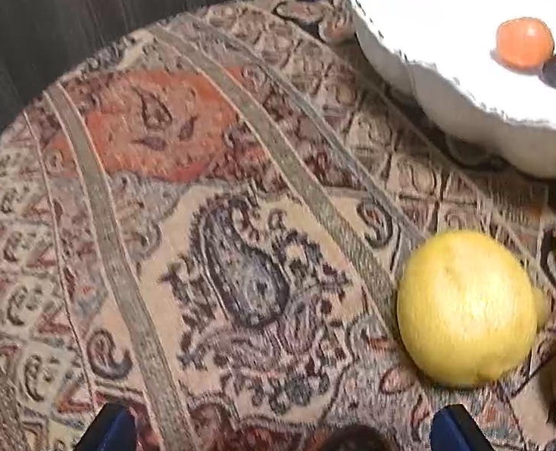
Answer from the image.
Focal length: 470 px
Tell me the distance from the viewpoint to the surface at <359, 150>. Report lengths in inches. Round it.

10

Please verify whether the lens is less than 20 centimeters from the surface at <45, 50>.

No

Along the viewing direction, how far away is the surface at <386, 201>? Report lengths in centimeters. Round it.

24

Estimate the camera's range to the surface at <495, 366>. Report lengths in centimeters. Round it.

14

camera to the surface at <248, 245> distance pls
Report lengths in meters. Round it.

0.22

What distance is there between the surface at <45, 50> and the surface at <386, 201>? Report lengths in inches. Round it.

14

